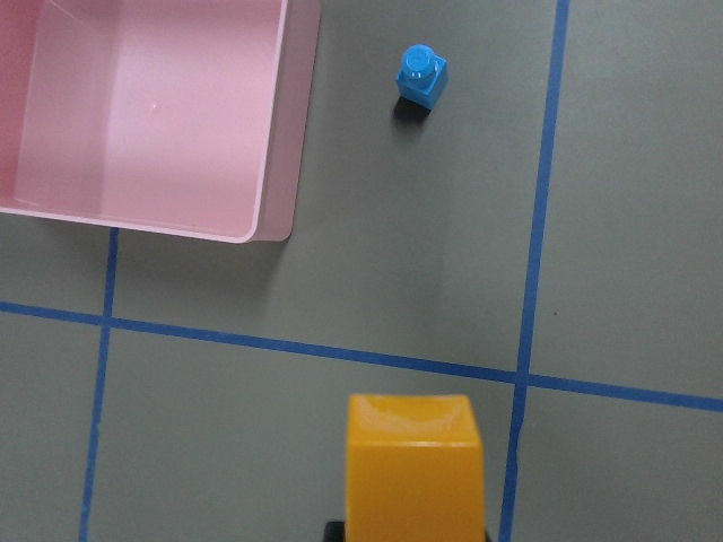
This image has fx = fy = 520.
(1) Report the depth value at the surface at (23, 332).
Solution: Along the camera's viewing axis, the surface at (23, 332) is 0.530 meters out.
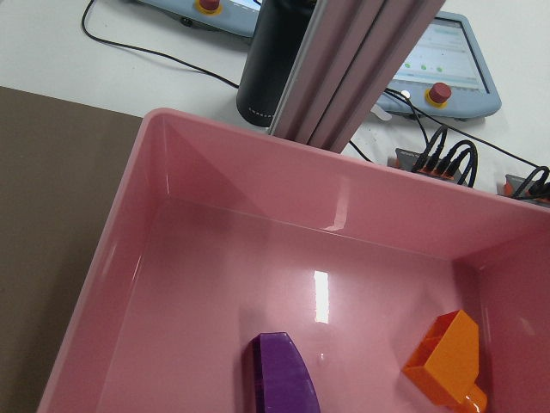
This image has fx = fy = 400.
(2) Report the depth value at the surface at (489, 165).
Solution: Along the camera's viewing axis, the surface at (489, 165) is 0.609 meters out.
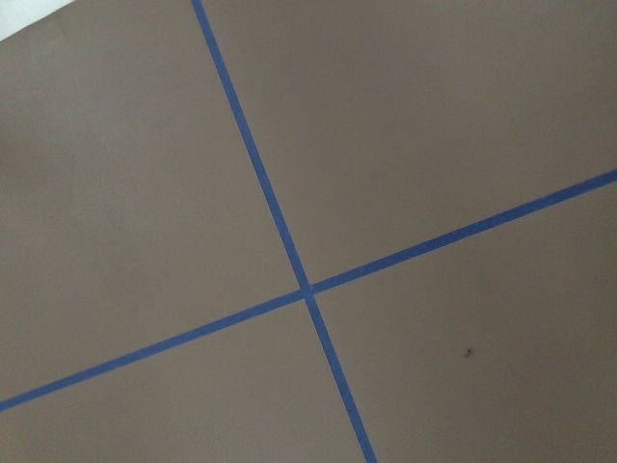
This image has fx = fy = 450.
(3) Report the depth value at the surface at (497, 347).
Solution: Along the camera's viewing axis, the surface at (497, 347) is 0.406 meters out.
